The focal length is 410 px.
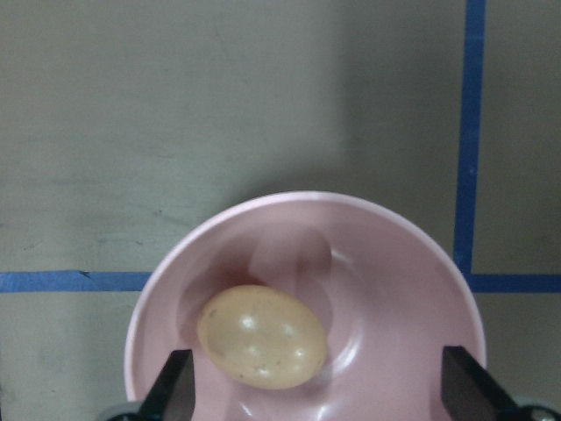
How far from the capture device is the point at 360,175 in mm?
200

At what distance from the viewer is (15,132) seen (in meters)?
0.194

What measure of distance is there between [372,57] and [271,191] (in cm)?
8.1

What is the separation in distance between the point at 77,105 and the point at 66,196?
0.044 metres

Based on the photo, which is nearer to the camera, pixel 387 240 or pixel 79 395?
pixel 387 240

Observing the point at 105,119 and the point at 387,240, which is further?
the point at 105,119

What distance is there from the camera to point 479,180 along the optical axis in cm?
20.2

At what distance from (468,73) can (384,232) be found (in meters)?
0.097

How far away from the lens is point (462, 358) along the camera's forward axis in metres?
0.133

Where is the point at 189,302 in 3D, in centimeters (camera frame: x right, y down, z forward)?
(-4.3, 4.2, 18.6)

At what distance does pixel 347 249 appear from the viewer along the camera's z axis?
0.628 ft

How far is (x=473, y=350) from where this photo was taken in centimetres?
15.4

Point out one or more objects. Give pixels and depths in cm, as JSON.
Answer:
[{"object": "small pink bowl", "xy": [412, 263], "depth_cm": 16.4}, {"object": "brown egg", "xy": [263, 338], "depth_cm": 17.3}]

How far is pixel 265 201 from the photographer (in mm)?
144

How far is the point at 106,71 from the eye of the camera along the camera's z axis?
7.57 inches

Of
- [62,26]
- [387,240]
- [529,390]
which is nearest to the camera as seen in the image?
[387,240]

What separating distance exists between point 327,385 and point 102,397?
11.6cm

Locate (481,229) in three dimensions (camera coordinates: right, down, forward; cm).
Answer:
(9.9, 1.0, 20.4)
